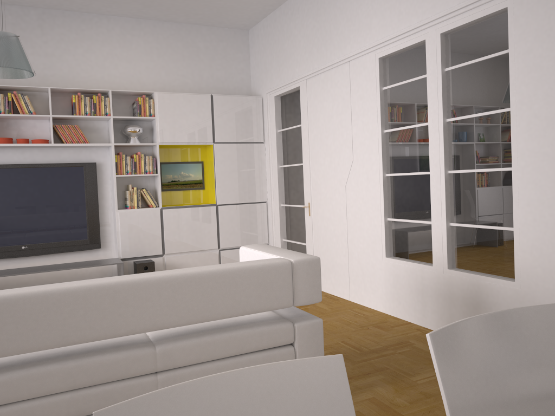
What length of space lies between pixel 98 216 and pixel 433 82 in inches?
167

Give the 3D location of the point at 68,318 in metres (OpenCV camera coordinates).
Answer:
(-0.92, 0.53, 2.12)

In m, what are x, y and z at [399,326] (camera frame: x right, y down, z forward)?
(1.04, 1.10, 4.11)

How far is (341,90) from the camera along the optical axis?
16.3 feet

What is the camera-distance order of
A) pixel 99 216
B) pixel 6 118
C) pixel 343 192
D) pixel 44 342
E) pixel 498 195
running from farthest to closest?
pixel 99 216 > pixel 6 118 > pixel 343 192 > pixel 498 195 > pixel 44 342

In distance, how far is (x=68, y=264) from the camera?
217 inches

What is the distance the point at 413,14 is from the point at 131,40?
3.85m

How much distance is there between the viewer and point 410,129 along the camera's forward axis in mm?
4144

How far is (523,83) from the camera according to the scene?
311 centimetres

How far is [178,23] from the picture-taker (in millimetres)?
6547

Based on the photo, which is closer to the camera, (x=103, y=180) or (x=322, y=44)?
(x=322, y=44)

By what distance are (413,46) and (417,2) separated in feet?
1.13

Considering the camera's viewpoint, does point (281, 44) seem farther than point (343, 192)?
Yes

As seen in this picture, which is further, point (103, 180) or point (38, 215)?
point (103, 180)

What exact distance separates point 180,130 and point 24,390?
447 cm

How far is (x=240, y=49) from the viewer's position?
6.96 meters

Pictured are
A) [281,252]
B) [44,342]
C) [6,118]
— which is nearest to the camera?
[44,342]

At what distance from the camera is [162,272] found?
2.38 metres

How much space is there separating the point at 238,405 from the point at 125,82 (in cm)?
600

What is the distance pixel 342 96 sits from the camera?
496cm

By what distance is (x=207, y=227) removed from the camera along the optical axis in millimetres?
6359

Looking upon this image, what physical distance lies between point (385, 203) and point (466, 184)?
37.4 inches

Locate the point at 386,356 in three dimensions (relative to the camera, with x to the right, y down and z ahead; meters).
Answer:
(0.77, 1.13, 3.43)
